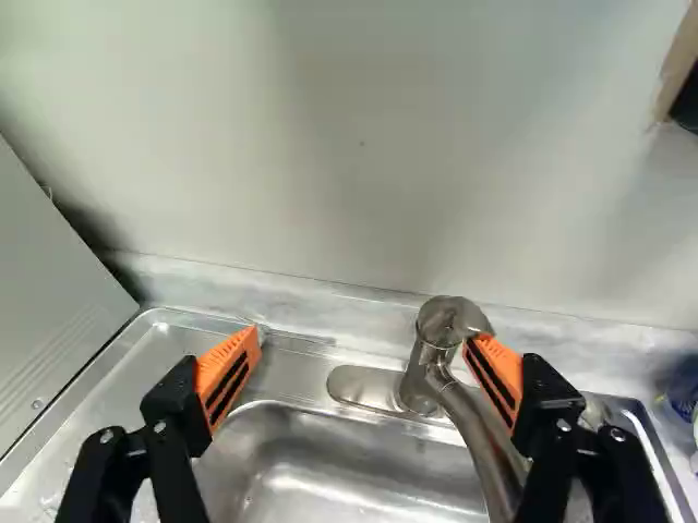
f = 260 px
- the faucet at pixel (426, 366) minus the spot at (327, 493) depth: -16.5 cm
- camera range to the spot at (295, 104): 24.6 cm
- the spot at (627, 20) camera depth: 16.5 cm
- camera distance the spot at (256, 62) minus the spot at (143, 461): 12.6 cm
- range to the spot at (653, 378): 35.6 cm
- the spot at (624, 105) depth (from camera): 19.8 cm
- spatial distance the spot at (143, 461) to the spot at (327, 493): 44.9 cm
